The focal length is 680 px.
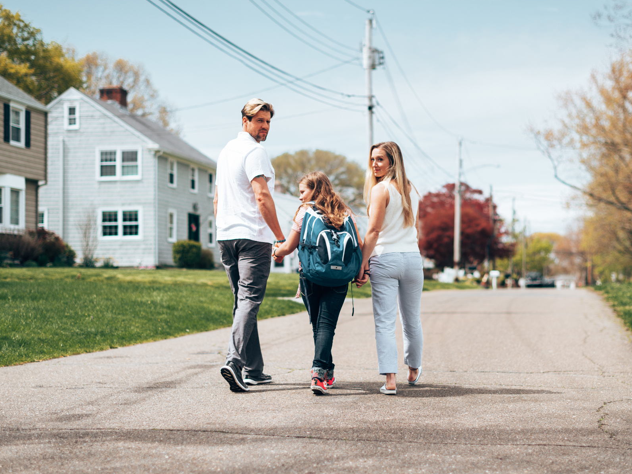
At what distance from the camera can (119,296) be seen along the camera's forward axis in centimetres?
1227

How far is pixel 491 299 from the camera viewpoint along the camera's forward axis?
1783 cm

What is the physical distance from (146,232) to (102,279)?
518 inches

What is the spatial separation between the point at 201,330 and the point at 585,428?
712 cm

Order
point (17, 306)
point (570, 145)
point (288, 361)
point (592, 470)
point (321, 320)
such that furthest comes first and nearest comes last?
point (570, 145) > point (17, 306) > point (288, 361) > point (321, 320) > point (592, 470)

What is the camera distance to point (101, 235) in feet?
104

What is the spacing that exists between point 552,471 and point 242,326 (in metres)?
2.71

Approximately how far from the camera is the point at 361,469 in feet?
10.9

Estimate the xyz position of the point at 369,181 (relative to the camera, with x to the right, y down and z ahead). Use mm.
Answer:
(436, -453, 5517)

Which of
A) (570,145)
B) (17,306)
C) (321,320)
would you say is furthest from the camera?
(570,145)

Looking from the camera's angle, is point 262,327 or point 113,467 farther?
point 262,327

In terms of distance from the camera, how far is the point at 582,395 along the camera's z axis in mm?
5139

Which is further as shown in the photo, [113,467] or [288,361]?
[288,361]

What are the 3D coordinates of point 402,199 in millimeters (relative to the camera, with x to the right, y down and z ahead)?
(688, -294, 5338)

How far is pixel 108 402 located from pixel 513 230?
7708 cm

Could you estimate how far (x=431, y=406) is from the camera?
4748 mm

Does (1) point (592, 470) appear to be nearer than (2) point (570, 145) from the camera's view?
Yes

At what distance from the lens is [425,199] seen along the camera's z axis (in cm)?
6032

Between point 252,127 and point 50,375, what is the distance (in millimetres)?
2875

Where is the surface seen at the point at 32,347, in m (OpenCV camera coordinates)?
(-3.13, 1.22, 7.68)

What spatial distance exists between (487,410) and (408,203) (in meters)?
1.70

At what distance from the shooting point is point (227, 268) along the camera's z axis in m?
5.53

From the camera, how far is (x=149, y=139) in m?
32.0
